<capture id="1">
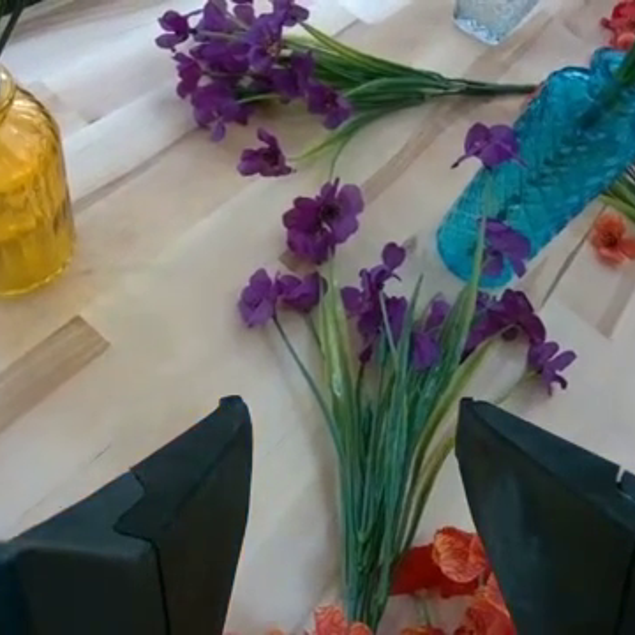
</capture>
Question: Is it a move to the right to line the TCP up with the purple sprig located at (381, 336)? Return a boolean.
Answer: true

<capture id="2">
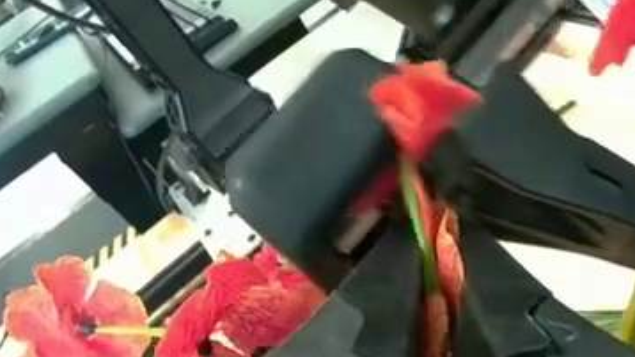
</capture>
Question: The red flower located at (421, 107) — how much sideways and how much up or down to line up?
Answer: left: 0.2 cm / up: 2.7 cm

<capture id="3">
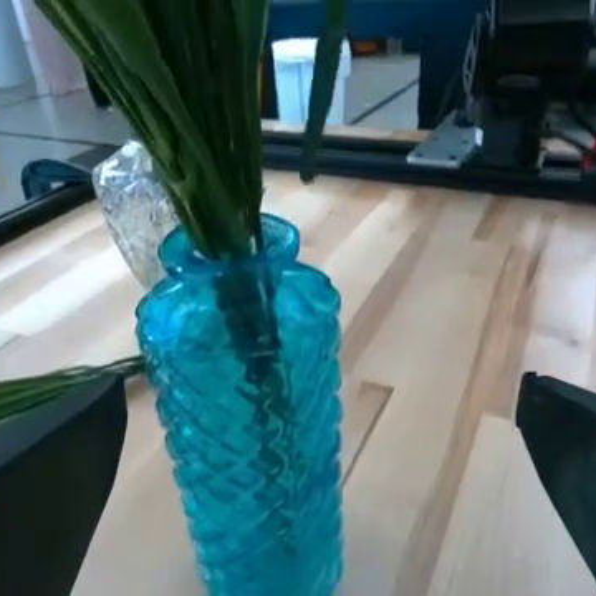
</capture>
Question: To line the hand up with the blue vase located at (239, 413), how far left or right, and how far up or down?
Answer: left: 2.0 cm / down: 1.8 cm

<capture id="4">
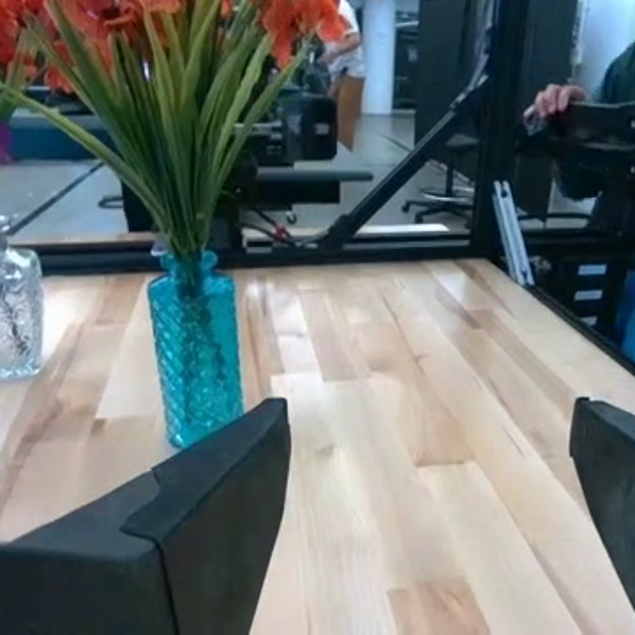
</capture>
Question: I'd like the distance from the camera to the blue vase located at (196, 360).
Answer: 37.0 cm

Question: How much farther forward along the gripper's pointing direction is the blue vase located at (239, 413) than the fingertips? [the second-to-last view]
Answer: 2.2 cm

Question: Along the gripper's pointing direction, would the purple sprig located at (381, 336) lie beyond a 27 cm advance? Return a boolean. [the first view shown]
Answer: false

